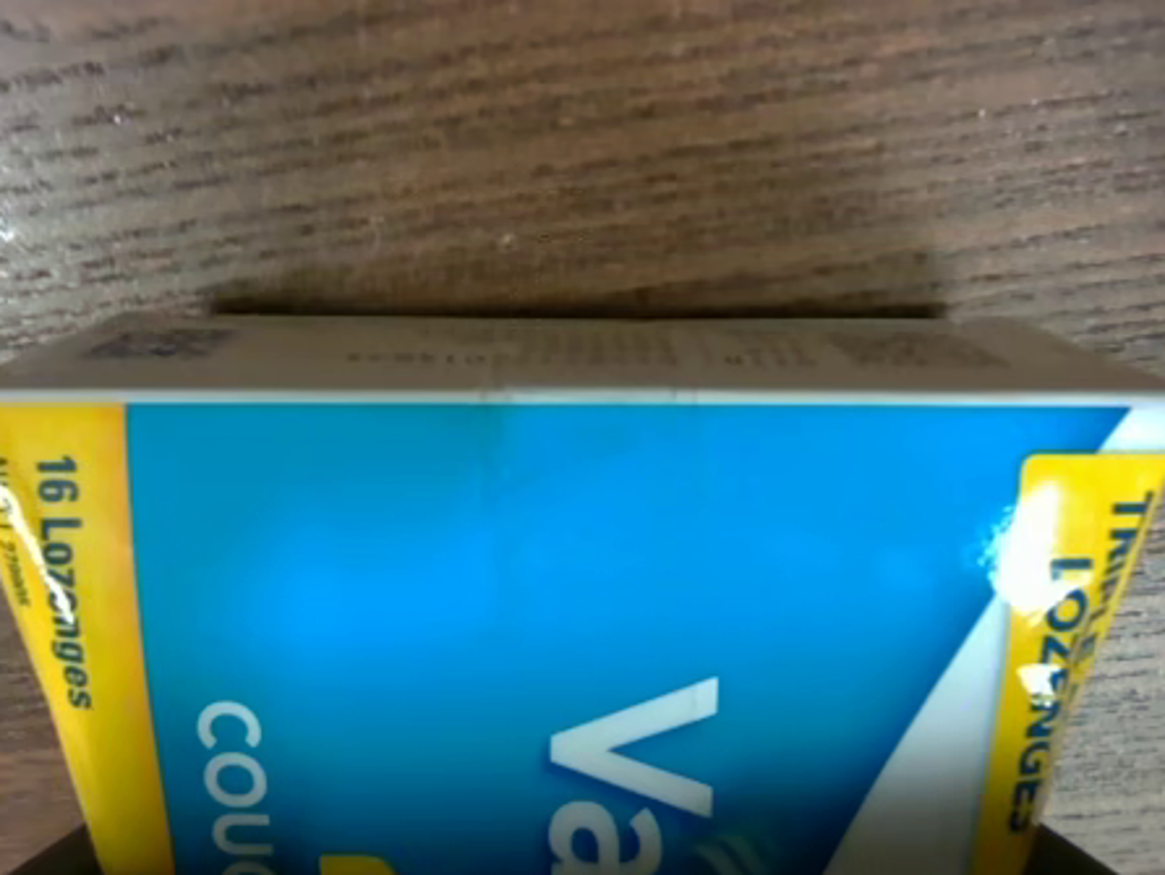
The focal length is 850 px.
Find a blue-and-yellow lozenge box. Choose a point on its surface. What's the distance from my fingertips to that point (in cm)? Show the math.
Where the fingertips would meet: at (583, 778), depth ≈ 9.5 cm
Blue-and-yellow lozenge box: at (568, 625), depth ≈ 5.9 cm
Ahead = object depth - fingertip depth = 5.9 - 9.5 = -3.6 cm
Right of the fingertips ≈ -0.1 cm
Down from the fingertips ≈ -2.4 cm
Distance = sqrt(ahead^2 + right^2 + down^2) = sqrt((-3.6)^2 + (-0.1)^2 + (-2.4)^2) = 4.3 cm
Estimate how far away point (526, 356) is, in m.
0.065
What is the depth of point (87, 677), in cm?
6.0
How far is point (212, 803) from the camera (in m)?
0.064
